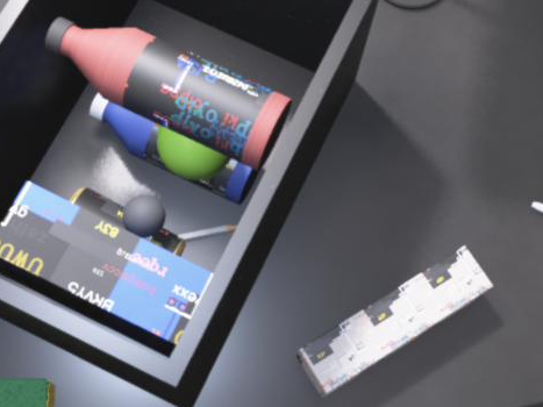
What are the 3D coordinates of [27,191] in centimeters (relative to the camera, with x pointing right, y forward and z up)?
(-19.4, 72.1, 1.0)

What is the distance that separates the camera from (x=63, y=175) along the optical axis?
0.91 m

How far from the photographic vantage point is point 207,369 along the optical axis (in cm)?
81.2

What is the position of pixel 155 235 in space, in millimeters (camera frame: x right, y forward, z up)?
(-105, 820, -29)

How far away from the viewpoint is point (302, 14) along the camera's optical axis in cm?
85.7

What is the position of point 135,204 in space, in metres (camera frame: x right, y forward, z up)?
(-0.118, 0.789, 0.000)

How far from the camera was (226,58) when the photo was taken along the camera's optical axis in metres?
0.96

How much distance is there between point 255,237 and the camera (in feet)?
2.29

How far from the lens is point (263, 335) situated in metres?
0.87

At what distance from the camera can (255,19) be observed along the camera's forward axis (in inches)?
35.73

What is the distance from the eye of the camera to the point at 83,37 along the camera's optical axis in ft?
2.47

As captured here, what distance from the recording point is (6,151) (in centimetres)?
82.0
